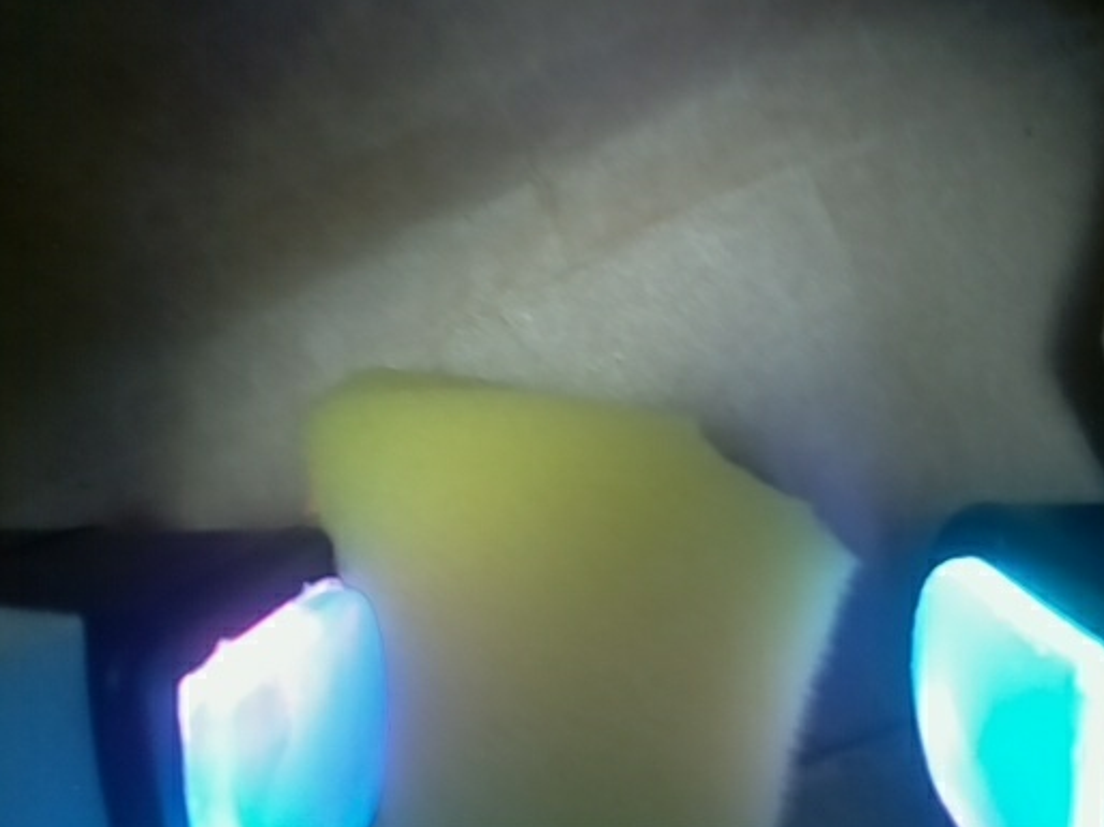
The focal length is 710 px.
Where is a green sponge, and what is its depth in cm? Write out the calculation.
Position in the image: (606, 606)
Opposite edges: (374, 601), (838, 601)
Span in the image = 838 - 374 = 464 px
Actual span ≈ 5.1 cm
Distance from the camera = focal length * actual span / span in the image = 710 * 5.1 / 464 = 7.8 cm
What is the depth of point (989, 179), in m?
0.08
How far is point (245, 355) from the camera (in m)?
0.08
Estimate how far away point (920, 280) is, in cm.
8.0
